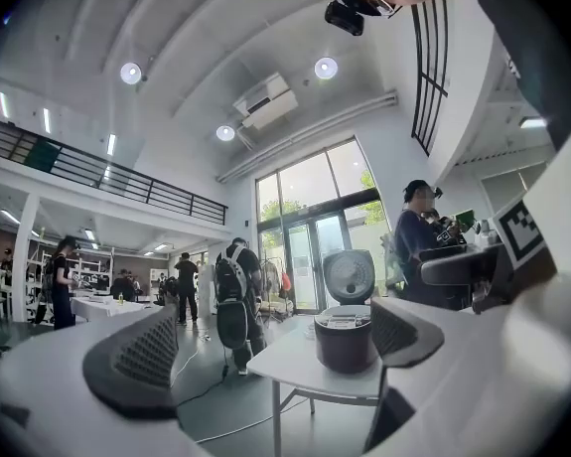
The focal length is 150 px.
- Given 300 centimeters, is point (294, 222) nearer the camera than that?
- No.
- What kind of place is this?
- It is a large indoor workspace with a high ceiling and an upper balcony.
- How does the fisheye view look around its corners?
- The corners are dark, with the scene bending in a wide curve.
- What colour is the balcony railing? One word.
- Black
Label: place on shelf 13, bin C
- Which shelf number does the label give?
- Shelf 13
